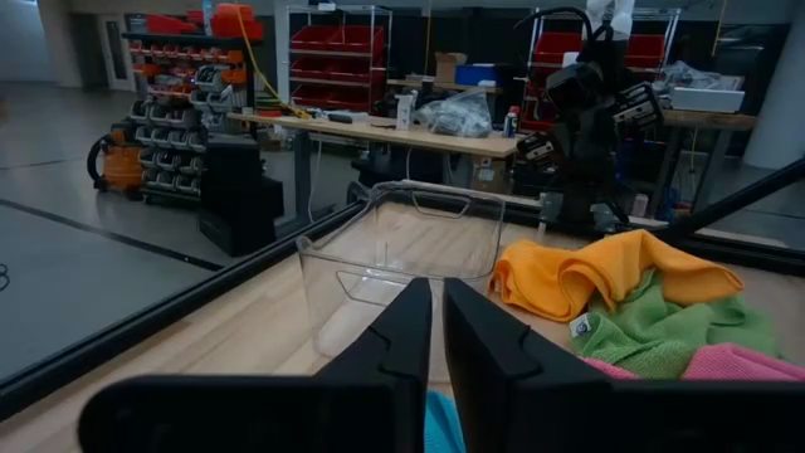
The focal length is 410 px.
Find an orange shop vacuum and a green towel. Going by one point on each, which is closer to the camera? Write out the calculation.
Orange shop vacuum: at (121, 178), depth ≈ 320.0 cm
Green towel: at (649, 351), depth ≈ 27.6 cm
Comparison: 27.6 < 320.0
Closer to the camera: green towel
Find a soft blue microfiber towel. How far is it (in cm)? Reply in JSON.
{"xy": [443, 425], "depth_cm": 27.1}
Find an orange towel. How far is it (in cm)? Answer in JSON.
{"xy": [546, 278], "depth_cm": 47.8}
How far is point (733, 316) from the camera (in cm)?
44.0
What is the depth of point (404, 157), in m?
2.612
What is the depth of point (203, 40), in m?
2.623
